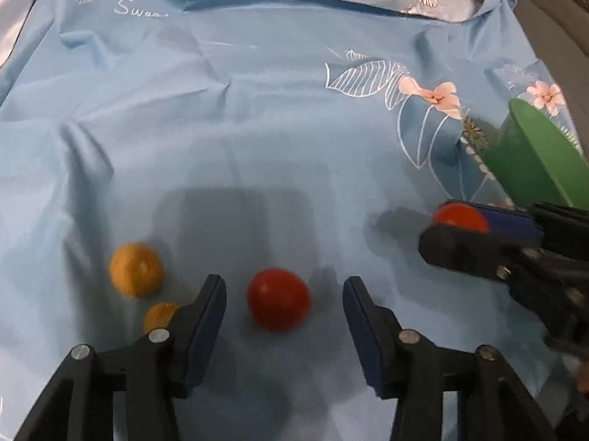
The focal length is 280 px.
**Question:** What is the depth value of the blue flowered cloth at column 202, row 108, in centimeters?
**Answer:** 17.2 cm

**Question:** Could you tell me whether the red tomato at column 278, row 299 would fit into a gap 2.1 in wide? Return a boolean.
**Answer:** true

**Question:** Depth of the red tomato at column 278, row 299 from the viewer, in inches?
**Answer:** 4.6 in

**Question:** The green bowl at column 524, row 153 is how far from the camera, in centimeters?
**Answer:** 15.3 cm

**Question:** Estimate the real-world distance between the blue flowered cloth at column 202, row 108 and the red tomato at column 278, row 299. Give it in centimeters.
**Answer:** 13.2 cm

